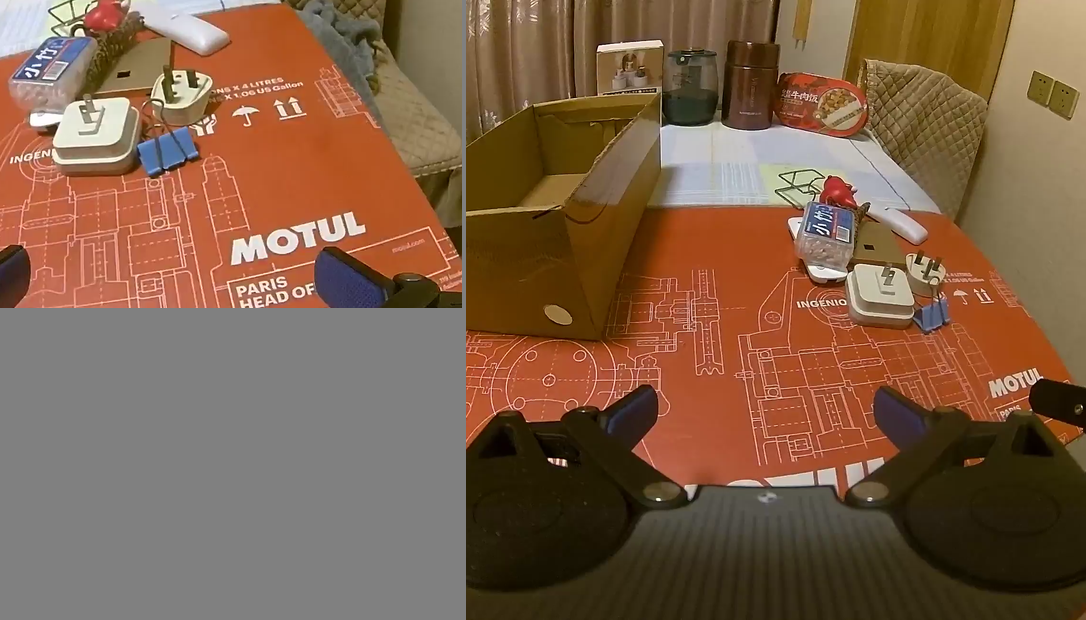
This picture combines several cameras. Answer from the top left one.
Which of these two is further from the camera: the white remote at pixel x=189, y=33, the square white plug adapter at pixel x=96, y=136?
The more distant is the white remote.
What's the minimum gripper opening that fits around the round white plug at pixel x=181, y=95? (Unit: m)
0.048 m
